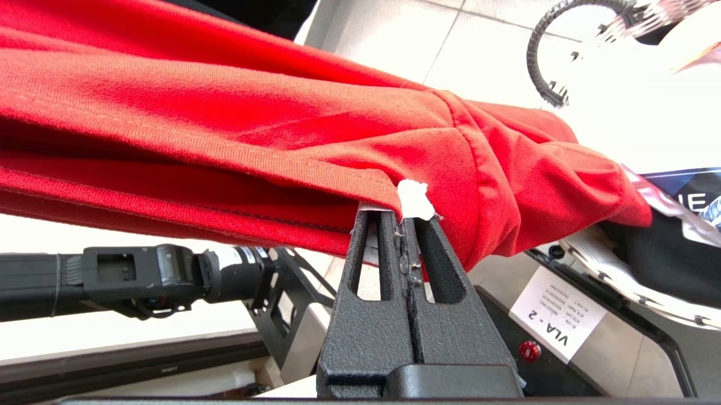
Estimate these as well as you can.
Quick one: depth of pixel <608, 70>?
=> Roughly 44.1 centimetres.
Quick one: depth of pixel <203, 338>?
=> Roughly 120.7 centimetres.
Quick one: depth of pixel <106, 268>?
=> Roughly 43.5 centimetres.
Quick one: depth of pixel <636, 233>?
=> Roughly 42.2 centimetres.
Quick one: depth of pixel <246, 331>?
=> Roughly 132.5 centimetres.
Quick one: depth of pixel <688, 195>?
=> Roughly 35.5 centimetres.
